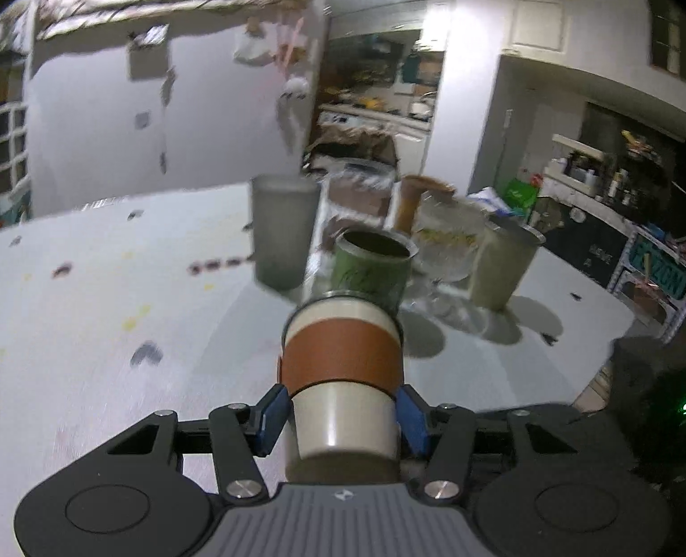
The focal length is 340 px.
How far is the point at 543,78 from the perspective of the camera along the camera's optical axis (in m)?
1.453

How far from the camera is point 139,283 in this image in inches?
12.59

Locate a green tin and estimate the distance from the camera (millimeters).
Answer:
(372,266), 267 millimeters

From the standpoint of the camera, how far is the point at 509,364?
11.57 inches

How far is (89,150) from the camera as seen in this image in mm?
845

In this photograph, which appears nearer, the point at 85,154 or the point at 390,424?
the point at 390,424

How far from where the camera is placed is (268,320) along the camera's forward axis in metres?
0.300

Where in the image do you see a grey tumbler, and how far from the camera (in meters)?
(284, 231), 0.314 meters

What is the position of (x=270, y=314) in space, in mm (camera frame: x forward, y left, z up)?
(308, 68, -33)

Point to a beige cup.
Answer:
(504,263)

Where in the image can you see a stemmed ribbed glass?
[447,250]

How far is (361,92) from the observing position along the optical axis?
10.278 ft

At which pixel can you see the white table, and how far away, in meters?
(96, 336), 0.238 meters

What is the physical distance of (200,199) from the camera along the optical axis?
56.9 cm

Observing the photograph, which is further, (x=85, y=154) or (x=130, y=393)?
(x=85, y=154)

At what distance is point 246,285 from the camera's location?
34.4cm

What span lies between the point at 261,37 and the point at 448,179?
1.376 m

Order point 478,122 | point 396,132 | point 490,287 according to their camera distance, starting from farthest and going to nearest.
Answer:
1. point 396,132
2. point 478,122
3. point 490,287

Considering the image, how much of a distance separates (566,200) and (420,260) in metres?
1.562

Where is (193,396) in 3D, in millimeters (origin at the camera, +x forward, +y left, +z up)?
(211, 107, -82)

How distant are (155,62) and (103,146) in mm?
337

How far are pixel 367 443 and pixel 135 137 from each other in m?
1.233
